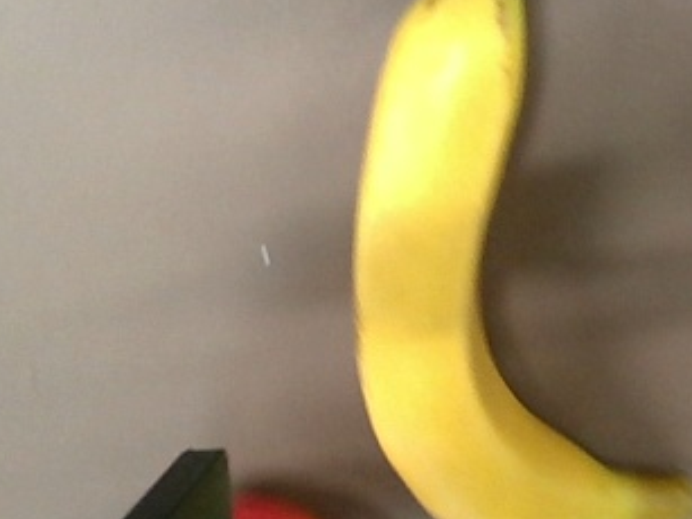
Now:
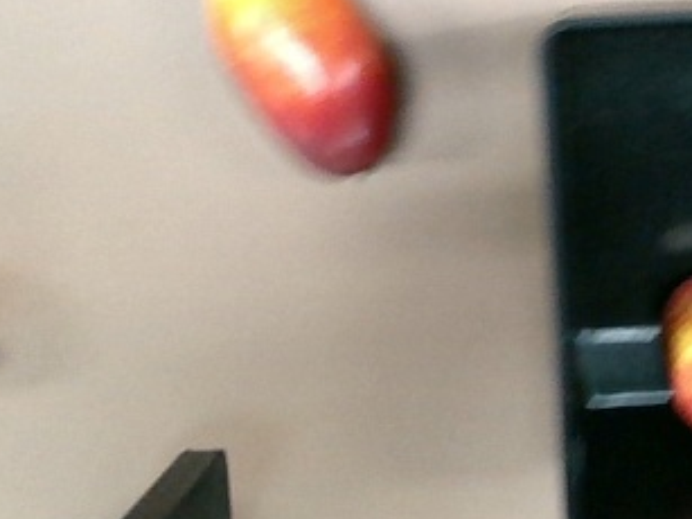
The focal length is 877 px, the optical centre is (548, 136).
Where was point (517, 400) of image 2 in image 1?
out of view
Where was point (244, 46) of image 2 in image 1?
out of view
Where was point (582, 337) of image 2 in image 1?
out of view
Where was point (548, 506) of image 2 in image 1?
out of view
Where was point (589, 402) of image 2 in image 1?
out of view
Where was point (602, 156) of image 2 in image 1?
out of view
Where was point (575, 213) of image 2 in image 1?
out of view
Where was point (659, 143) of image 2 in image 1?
out of view
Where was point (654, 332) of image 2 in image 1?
out of view
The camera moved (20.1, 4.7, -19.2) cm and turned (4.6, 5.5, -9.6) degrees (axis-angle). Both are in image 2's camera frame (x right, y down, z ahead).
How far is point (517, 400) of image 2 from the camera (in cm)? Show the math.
Match in image 1: out of view, so can't triangulate
Estimated depth ≈ 48.8 cm
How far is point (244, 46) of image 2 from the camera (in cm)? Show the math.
Match in image 1: out of view, so can't triangulate
Estimated depth ≈ 37.8 cm
